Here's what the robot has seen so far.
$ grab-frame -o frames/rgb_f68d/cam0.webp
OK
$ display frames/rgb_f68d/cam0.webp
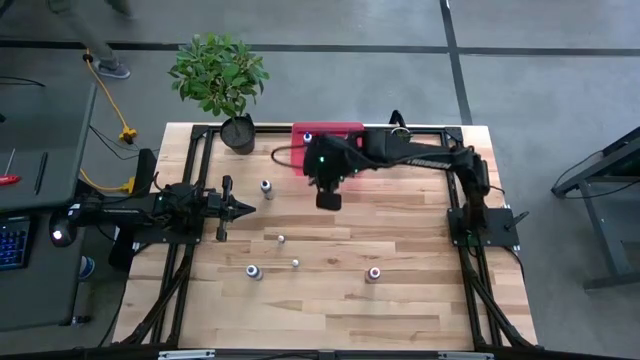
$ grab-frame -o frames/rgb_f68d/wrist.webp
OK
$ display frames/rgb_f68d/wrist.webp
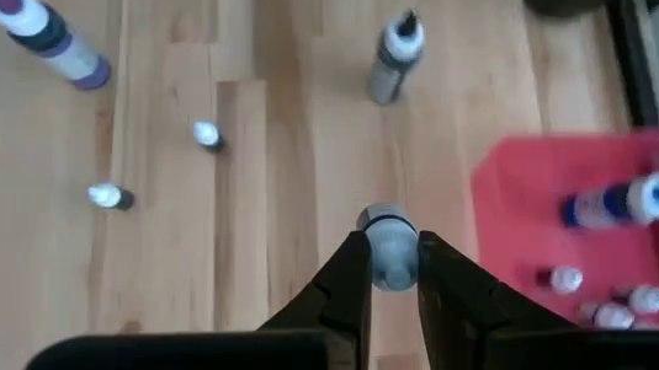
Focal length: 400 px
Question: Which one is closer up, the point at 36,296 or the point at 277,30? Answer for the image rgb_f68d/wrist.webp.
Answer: In the comparison between the point at 36,296 and the point at 277,30, the closer to the camera is the point at 36,296.

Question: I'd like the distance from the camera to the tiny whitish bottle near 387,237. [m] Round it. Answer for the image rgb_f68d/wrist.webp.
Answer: The distance between the lens and the tiny whitish bottle near 387,237 is 0.10 metres.

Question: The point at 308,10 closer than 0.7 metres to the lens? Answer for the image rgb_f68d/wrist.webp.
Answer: Yes

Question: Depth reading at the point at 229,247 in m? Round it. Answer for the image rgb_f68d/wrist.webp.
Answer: The depth of the point at 229,247 is 0.34 metres.

